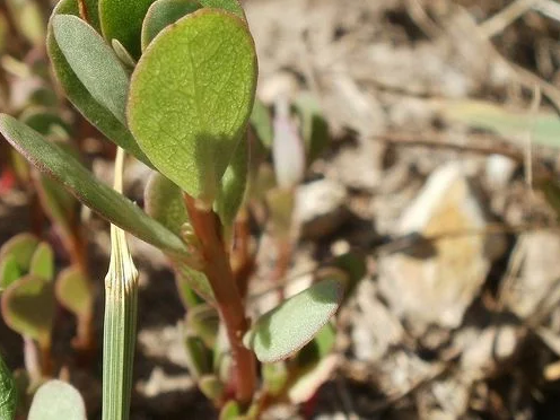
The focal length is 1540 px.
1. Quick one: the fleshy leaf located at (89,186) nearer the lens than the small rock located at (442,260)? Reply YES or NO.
YES
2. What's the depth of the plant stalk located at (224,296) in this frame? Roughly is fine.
15cm
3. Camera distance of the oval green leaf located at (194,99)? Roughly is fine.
13cm
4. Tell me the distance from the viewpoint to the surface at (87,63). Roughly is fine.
13cm
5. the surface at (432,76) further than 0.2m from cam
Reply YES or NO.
YES
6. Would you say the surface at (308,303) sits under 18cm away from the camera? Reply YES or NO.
YES
